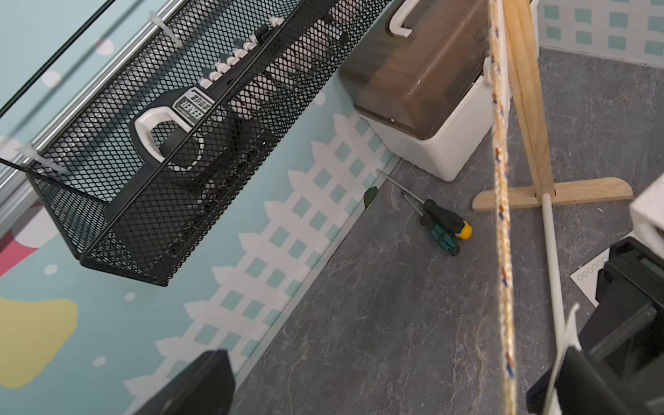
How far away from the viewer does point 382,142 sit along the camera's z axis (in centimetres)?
71.5

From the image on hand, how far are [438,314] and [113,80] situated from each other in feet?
1.587

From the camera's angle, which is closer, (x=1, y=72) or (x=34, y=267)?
(x=1, y=72)

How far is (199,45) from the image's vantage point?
424 millimetres

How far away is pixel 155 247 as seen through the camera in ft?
1.139

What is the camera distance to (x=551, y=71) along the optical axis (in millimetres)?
598

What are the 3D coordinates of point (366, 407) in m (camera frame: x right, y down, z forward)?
(0.055, 0.263, 0.540)

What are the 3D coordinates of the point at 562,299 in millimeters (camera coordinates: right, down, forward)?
(306, 115, 448)

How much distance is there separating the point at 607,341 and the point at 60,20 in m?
0.516

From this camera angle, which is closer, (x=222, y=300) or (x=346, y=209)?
(x=222, y=300)

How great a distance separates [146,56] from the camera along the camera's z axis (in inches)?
15.84

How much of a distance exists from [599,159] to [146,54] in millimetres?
610

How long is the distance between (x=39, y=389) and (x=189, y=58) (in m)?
0.421

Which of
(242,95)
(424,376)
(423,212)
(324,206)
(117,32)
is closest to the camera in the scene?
(242,95)

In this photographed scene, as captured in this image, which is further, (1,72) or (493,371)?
(493,371)

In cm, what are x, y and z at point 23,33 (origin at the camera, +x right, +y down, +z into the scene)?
(-28.7, -15.7, 38.2)

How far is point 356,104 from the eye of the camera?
24.08 inches

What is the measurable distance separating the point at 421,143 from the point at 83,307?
19.07 inches

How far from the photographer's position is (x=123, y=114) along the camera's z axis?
16.19 inches

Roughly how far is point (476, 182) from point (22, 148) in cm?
56.8

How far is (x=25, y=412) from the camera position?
1.736 ft

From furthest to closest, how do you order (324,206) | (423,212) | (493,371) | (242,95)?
(324,206)
(423,212)
(493,371)
(242,95)

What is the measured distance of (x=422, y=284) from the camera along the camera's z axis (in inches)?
22.32
